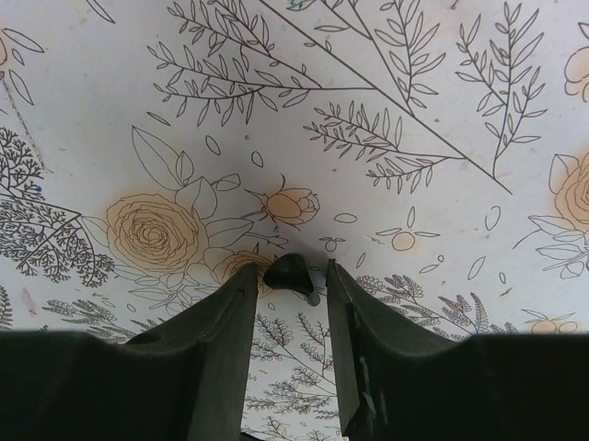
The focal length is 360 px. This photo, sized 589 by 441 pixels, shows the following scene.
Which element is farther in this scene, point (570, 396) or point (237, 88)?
point (237, 88)

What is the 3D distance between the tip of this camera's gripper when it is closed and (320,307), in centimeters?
2.7

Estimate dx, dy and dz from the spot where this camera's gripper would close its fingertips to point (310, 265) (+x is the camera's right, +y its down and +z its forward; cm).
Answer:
(0.8, -0.2, 0.1)

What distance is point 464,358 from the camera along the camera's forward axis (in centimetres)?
3.5

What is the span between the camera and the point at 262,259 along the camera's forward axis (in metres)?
0.15

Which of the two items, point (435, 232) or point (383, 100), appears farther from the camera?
point (435, 232)

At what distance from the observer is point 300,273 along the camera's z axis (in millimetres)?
148

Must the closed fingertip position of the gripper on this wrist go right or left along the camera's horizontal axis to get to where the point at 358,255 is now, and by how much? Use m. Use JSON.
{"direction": "right", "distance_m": 0.027}

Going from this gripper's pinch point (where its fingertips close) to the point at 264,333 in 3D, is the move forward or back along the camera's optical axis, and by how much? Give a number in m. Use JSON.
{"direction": "forward", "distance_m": 0.026}

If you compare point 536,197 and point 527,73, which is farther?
point 536,197

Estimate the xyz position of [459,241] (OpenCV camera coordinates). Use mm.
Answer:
(65, 7, 141)

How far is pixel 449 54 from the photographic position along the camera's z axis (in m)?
0.10

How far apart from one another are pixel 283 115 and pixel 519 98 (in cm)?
7.3

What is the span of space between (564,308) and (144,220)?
0.18 meters

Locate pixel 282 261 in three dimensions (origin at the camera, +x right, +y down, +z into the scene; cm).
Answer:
(-0.5, 1.5, 14.7)

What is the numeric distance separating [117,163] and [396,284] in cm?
11.9

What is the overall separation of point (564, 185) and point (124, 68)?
0.15 metres

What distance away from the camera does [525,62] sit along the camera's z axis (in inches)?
4.11

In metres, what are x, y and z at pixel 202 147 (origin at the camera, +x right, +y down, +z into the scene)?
(-0.031, -0.026, 0.122)

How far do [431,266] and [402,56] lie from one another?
84mm

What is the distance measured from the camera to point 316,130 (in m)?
0.12

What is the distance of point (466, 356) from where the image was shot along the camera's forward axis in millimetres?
35

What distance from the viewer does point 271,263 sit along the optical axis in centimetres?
15.0

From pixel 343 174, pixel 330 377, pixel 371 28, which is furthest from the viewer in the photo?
pixel 330 377

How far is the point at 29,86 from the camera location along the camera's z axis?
112mm

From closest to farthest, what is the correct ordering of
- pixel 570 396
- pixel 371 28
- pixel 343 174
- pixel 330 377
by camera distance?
1. pixel 570 396
2. pixel 371 28
3. pixel 343 174
4. pixel 330 377

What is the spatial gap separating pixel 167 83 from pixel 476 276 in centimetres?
13.9
